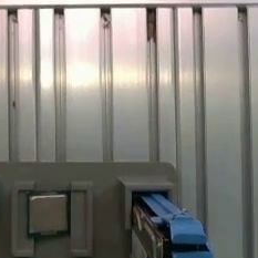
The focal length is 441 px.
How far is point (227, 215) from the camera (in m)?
0.377
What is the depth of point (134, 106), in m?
0.379
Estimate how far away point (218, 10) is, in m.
0.383
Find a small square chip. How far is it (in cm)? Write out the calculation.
Location: (46, 213)
Endpoints: (48, 194), (48, 235)
Apparent size = 235 - 194 = 41 px
Actual size ≈ 3.3 cm
Depth = focal length × actual size / apparent size = 441 × 3.3 / 41 = 35.5 cm
